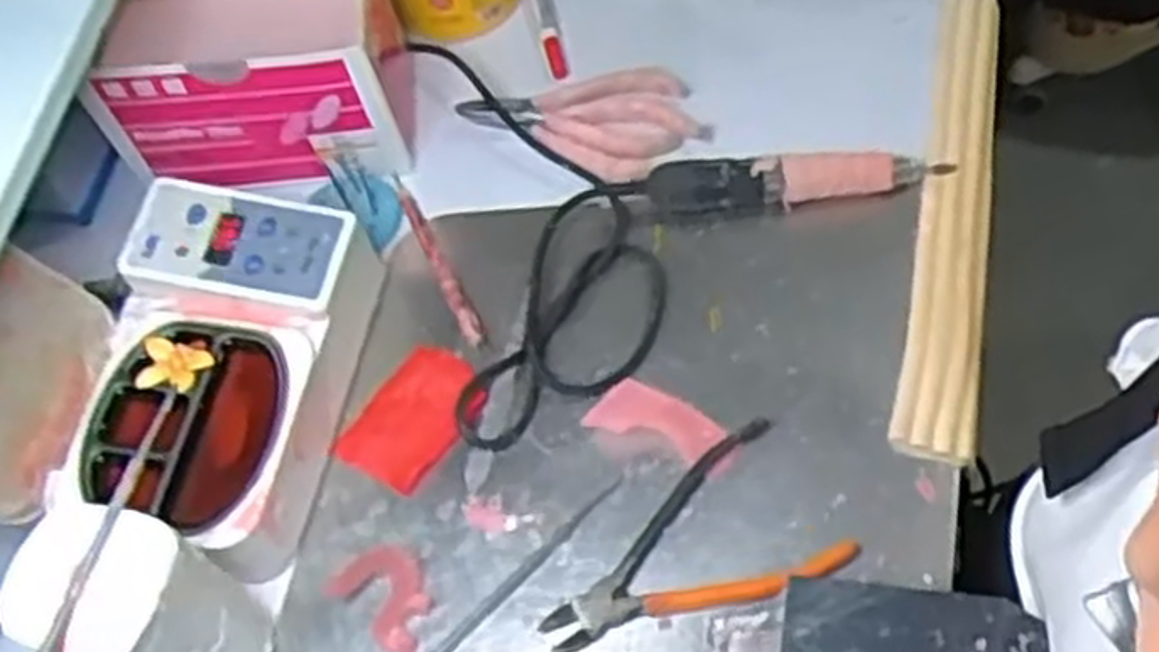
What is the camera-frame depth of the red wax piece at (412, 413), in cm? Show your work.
Edge pixels: (466, 359), (366, 477)
Physical span parallel to the image plane ≈ 8.1 cm
Span in pixels = √((466 − 366)² + (477 − 359)²) = 155 px
Focal length ≈ 1220 px
Distance from the camera = focal length × physical span / span in pixels = 1220 × 8.1 / 155 = 63.8 cm
